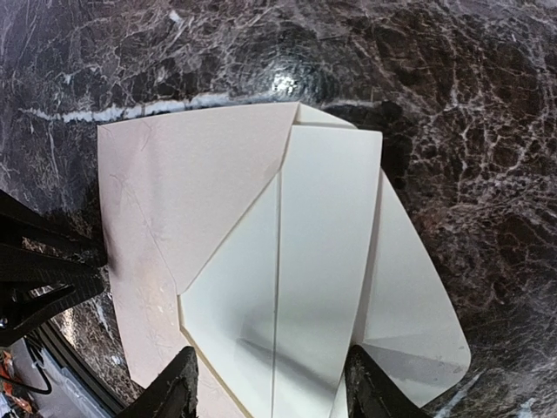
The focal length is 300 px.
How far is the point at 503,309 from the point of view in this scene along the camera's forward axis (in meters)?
0.070

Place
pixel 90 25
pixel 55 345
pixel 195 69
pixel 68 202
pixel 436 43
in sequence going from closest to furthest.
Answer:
pixel 436 43, pixel 195 69, pixel 90 25, pixel 68 202, pixel 55 345

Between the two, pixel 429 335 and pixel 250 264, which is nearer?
pixel 429 335

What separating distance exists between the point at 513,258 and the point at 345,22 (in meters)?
0.087

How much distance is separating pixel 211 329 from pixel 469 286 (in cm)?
9.9

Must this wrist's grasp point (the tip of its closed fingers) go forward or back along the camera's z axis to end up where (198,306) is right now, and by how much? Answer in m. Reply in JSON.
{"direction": "forward", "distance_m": 0.024}

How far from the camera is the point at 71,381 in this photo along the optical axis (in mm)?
224

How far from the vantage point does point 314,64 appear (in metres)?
0.083

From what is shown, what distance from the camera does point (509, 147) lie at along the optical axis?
0.207 feet

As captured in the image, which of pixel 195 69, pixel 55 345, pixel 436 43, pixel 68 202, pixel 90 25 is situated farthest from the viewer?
pixel 55 345

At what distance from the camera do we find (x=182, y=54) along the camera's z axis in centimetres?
10.3

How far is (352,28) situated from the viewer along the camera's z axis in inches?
2.99

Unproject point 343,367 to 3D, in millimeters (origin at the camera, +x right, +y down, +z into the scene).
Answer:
(25, 55, 92)

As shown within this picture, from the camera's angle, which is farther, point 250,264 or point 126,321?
point 126,321

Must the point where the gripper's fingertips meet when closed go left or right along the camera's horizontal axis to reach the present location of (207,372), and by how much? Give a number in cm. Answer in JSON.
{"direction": "left", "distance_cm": 2.9}

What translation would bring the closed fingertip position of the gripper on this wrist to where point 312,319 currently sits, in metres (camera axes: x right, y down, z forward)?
(0.013, -0.015, 0.001)

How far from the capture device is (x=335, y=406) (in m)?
0.095

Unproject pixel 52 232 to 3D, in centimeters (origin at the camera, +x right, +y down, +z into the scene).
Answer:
(-11.0, 1.2, 12.3)

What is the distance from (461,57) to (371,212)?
53 millimetres

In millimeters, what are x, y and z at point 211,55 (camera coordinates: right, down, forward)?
(-22, -56, 98)

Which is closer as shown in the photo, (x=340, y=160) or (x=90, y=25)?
(x=340, y=160)

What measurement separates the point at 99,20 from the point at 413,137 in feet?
0.544

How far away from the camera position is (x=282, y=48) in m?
0.087

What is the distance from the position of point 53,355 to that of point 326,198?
34.8 centimetres

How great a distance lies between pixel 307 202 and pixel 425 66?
0.054m

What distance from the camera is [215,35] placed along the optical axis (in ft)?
0.314

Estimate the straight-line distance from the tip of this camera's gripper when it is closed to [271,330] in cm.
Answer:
1.2
